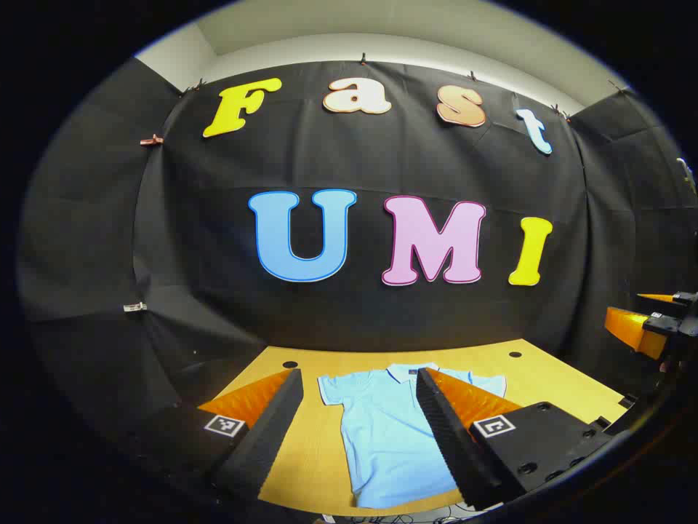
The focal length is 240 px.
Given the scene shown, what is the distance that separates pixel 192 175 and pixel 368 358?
1030mm

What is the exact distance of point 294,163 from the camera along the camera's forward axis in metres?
0.689

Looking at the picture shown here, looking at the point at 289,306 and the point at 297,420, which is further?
the point at 289,306

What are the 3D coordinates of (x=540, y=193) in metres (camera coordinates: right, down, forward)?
(0.777, -0.327, 0.674)

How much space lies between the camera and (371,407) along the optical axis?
1.565 feet

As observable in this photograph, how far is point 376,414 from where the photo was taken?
0.448 metres

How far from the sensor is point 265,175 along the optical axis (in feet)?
2.271

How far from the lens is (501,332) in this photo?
76.7 cm

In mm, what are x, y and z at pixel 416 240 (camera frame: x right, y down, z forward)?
(213, -78, 707)

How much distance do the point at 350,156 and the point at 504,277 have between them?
2.408 feet

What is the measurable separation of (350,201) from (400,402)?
0.671 meters

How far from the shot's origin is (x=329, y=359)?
0.762 m

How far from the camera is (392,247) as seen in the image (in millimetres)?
714

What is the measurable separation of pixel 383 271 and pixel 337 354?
0.397 metres

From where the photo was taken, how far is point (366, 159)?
2.263 feet

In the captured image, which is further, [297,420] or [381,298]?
[381,298]

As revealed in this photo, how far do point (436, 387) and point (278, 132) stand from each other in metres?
0.892

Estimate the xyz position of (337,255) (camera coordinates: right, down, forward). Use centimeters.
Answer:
(-3.5, -2.2, 71.5)

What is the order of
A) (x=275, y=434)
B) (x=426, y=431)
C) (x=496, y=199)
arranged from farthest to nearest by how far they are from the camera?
(x=496, y=199), (x=426, y=431), (x=275, y=434)

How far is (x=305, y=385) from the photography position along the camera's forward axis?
0.582 m

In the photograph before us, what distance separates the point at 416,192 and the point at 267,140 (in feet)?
1.845

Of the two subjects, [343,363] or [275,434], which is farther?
[343,363]

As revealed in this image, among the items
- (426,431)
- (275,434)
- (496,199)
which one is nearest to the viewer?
(275,434)
